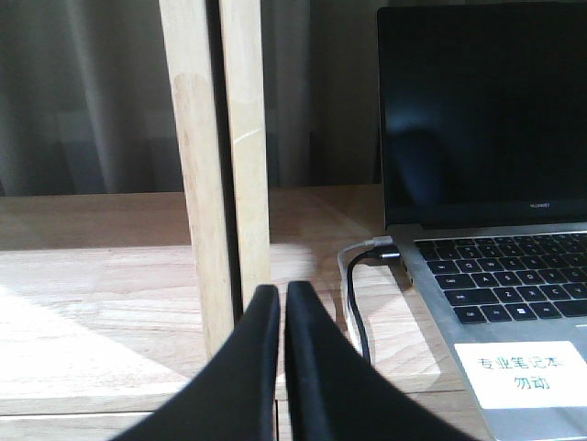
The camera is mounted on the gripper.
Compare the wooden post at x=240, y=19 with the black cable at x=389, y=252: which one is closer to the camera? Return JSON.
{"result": "wooden post"}
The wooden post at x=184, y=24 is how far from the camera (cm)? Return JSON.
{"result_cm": 19.8}
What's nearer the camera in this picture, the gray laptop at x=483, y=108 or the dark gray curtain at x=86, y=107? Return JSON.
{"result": "gray laptop"}
